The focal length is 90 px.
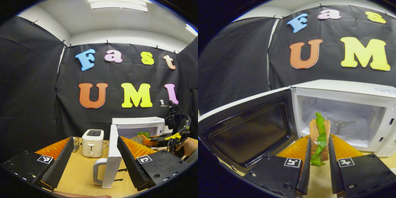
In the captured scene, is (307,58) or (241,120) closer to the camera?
(241,120)

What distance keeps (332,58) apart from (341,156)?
0.62m

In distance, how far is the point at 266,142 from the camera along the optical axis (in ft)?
0.75

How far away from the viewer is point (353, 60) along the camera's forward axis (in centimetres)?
43.3

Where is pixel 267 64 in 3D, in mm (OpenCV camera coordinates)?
(-329, -401, 841)

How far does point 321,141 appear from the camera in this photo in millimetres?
105

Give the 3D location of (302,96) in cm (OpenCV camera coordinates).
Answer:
(1.9, -0.9, 31.7)

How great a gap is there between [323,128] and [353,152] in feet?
0.19

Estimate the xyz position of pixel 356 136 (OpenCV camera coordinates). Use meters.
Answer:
(0.221, 0.169, 0.251)

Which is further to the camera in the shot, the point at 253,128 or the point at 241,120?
the point at 253,128

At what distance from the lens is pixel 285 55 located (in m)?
0.71

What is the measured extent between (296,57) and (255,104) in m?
0.62

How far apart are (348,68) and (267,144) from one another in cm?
62.1

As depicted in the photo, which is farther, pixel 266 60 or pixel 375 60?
pixel 266 60

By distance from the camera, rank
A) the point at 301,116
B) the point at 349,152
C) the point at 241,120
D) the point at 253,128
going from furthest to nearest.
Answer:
1. the point at 301,116
2. the point at 253,128
3. the point at 241,120
4. the point at 349,152

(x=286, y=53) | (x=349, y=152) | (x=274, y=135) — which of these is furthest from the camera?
(x=286, y=53)

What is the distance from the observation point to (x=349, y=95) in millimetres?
175

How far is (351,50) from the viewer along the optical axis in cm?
41.9

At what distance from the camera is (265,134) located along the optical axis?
226mm

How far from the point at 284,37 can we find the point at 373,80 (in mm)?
877

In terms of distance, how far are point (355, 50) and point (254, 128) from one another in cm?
69.3

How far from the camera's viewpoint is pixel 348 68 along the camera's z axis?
1.543ft

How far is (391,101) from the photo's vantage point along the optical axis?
109 mm
